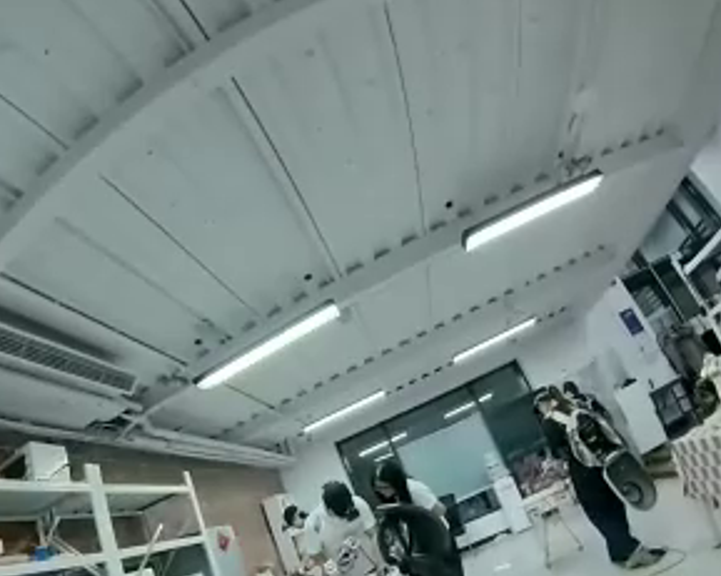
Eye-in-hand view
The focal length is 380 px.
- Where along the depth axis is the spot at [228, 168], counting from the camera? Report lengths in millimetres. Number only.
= 1876
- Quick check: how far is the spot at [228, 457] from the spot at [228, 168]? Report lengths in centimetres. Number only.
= 326.9
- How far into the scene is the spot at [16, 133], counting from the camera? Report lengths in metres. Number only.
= 1.171
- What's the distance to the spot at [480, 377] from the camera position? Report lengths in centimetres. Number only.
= 507.8
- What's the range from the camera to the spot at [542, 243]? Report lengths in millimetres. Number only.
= 3975
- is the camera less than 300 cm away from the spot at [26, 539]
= Yes
